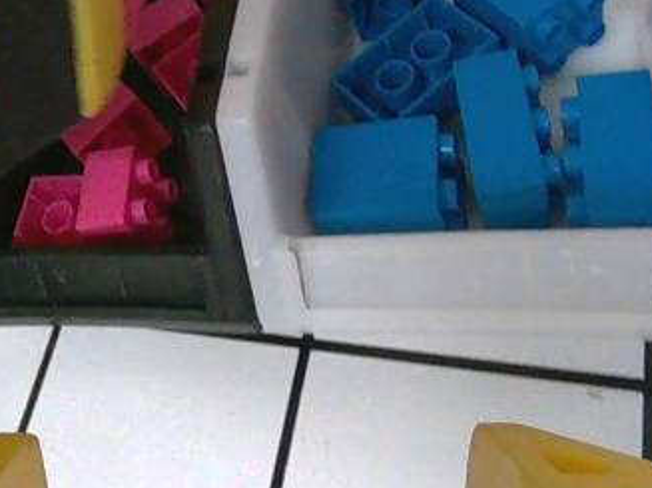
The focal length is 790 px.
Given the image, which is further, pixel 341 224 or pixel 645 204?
pixel 341 224

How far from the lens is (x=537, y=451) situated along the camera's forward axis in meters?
0.09

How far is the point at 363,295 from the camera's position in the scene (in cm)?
22.1

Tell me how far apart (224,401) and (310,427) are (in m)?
0.03

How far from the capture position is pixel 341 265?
0.22m

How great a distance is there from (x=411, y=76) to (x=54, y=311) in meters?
0.14

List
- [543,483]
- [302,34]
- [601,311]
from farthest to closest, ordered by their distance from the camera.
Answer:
[302,34]
[601,311]
[543,483]

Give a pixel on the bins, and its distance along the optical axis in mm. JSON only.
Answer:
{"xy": [475, 273], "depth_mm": 211}

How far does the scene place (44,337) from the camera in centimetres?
29.2

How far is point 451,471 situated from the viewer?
0.23 m

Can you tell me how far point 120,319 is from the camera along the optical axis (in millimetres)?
244

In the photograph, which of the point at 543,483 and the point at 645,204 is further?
the point at 645,204

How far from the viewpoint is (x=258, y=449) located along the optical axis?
24.9 cm

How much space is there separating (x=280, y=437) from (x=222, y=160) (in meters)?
0.09

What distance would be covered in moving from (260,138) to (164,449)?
0.368 feet

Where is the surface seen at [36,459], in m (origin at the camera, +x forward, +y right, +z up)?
(0.088, -0.033, -0.025)

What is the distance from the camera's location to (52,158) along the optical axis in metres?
0.31

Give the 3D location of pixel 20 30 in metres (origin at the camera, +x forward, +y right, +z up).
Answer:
(0.162, -0.066, 0.046)
